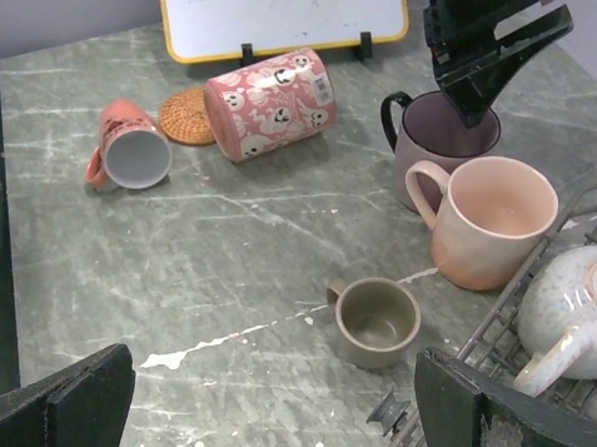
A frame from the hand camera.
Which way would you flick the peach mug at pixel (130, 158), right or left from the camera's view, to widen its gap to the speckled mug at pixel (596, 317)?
left

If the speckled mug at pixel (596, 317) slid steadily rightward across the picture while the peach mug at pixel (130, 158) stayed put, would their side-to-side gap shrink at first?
no

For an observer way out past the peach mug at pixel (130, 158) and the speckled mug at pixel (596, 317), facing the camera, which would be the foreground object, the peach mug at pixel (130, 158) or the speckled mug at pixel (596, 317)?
the peach mug

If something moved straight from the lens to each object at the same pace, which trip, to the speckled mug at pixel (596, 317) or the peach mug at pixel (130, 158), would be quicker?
the speckled mug

